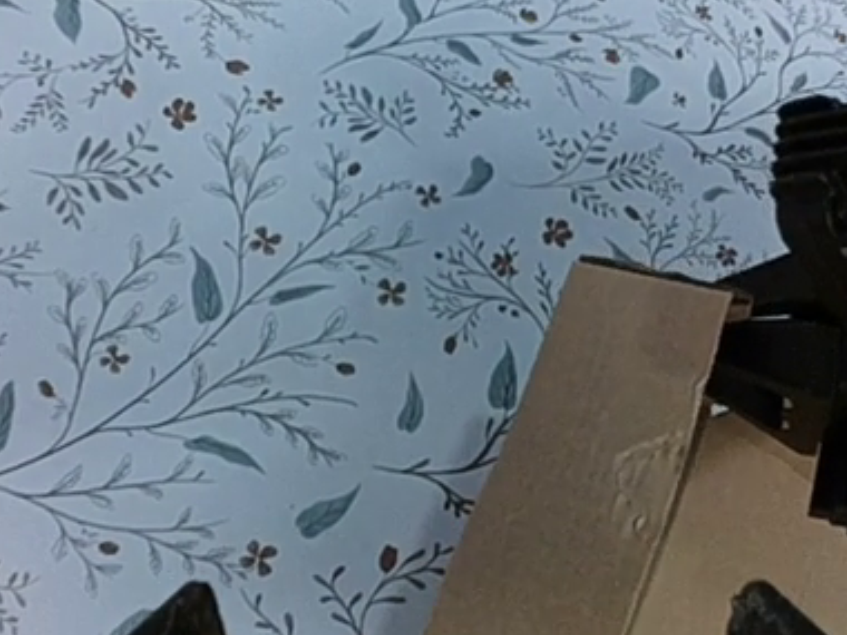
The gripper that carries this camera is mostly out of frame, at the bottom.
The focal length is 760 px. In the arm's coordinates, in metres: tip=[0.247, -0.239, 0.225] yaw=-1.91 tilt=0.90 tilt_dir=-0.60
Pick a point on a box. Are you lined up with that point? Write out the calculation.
Box: at (627, 515)
Going straight down, the gripper lands at: (308, 577)
Gap right in the image ≈ 0.058 m
Gap up in the image ≈ 0.020 m
Image right, in the arm's axes = (cos(yaw), sin(yaw)) = (cos(-1.91), sin(-1.91)) = (-0.333, -0.943)
Image up, in the arm's axes = (-sin(yaw), cos(yaw)) = (0.943, -0.333)
Move = gap right × image right + gap up × image up = 0.058 × (-0.333, -0.943) + 0.020 × (0.943, -0.333) = (0.000, -0.061) m
New position = tip + move = (0.247, -0.239) + (0.000, -0.061) = (0.247, -0.300) m
Distance to move = √(0.000² + (-0.061)²) = 0.061 m
Lined up (within 0.02 m)? 0.061 ≥ 0.02, so no
